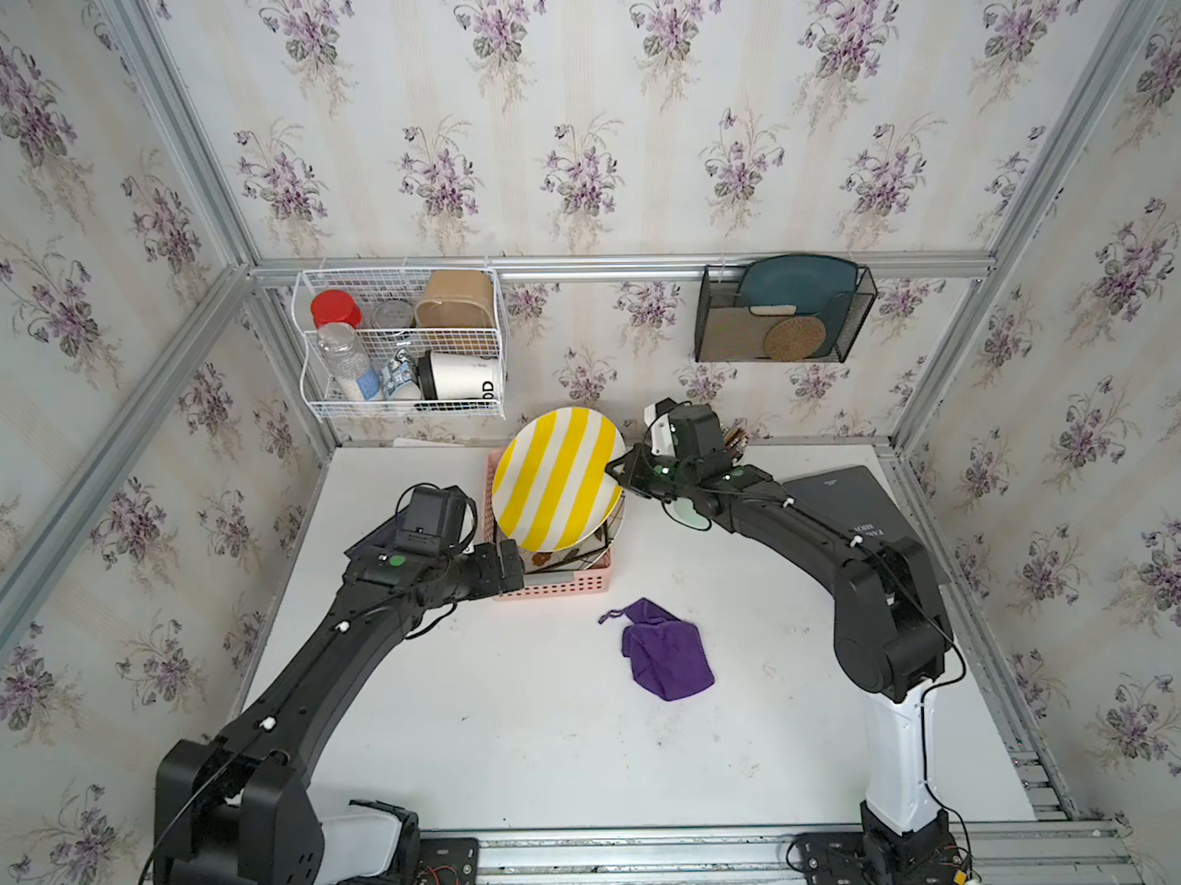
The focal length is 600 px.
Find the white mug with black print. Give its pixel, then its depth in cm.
(440, 374), 95.3 cm
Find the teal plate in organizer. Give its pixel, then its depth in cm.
(775, 285), 93.9 cm
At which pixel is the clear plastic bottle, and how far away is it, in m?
(342, 356), 0.876 m
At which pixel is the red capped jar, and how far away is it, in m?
(327, 307), 0.933 m
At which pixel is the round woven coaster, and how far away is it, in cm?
(788, 338), 99.1 cm
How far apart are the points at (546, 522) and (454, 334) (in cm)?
33.0
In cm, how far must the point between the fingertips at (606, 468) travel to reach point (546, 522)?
13.1
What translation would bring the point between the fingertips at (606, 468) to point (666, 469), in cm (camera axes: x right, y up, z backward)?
8.1, -0.7, 11.5
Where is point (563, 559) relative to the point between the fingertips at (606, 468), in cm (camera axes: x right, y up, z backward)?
-6.9, -14.6, -3.1
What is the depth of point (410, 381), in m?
0.932
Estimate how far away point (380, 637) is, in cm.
53.0
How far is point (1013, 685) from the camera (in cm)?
95.5
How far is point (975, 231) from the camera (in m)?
0.950
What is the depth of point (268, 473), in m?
1.067
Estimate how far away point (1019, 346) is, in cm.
95.1
